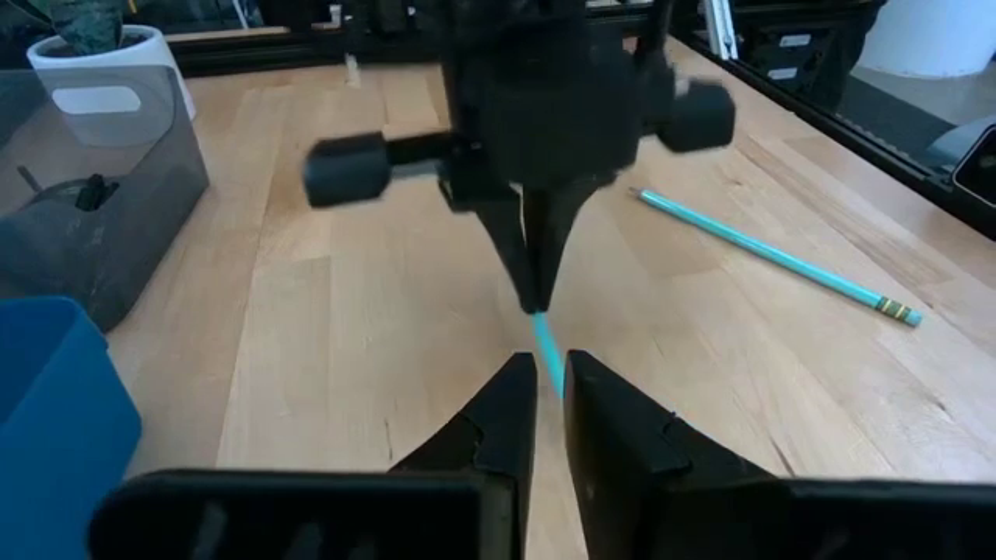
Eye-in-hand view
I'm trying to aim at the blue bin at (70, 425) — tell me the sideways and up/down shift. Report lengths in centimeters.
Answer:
Go 16.8 cm left and 5.5 cm down.
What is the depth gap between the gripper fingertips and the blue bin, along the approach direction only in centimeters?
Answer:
Around 5.6 cm forward.
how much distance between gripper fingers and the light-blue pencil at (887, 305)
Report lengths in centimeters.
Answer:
That's about 26.1 cm.
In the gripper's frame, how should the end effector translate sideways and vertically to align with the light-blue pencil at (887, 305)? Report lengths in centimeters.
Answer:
It's 20.2 cm right and 4.9 cm down in the gripper's frame.
